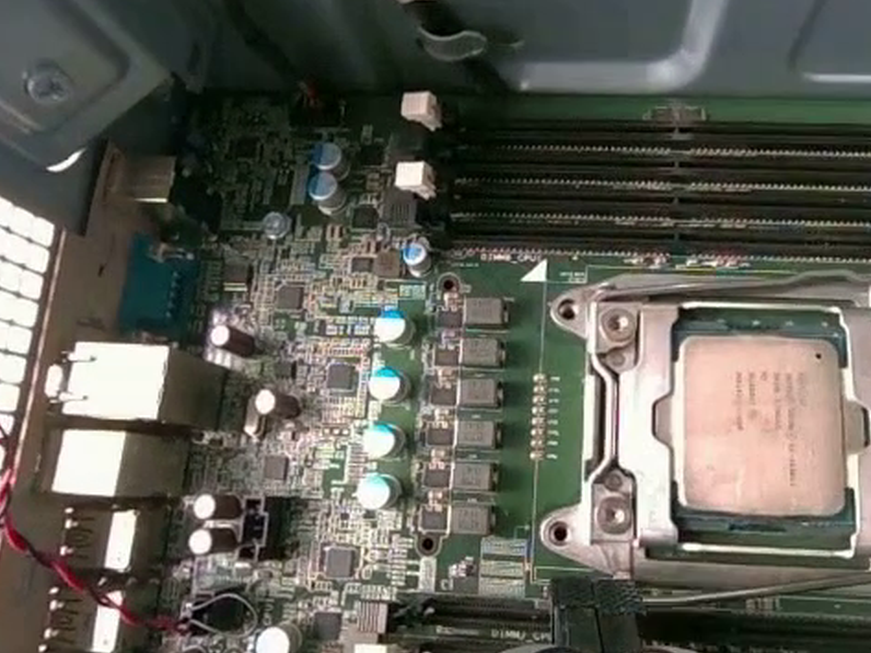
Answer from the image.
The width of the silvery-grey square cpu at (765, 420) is 4.0cm.
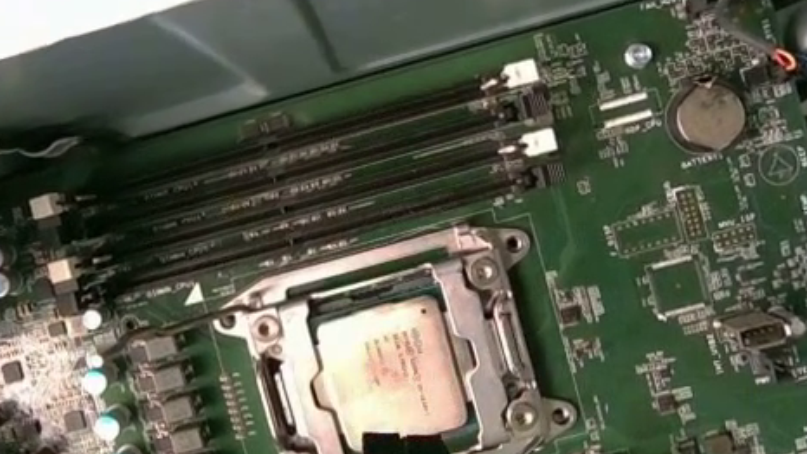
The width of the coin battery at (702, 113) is 2.3cm.
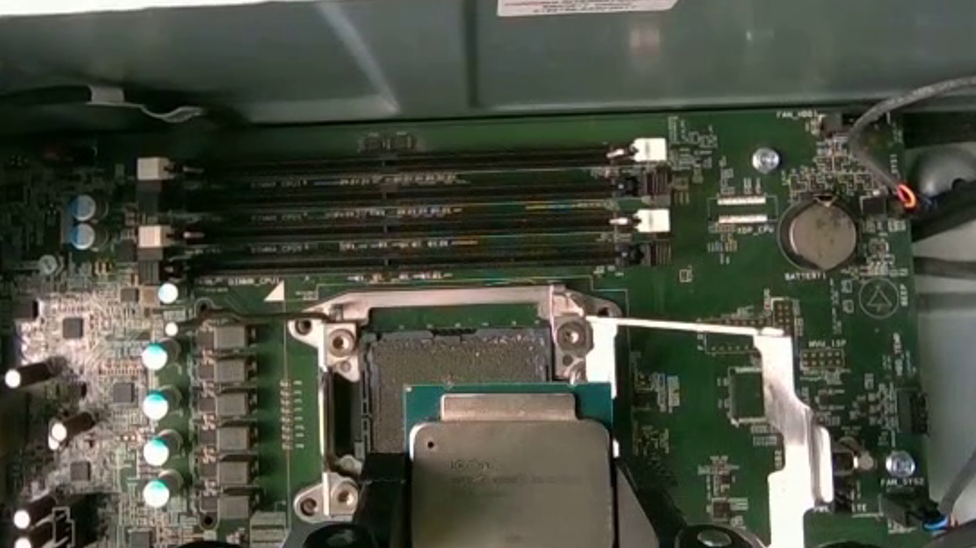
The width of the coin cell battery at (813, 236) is 2.3cm.
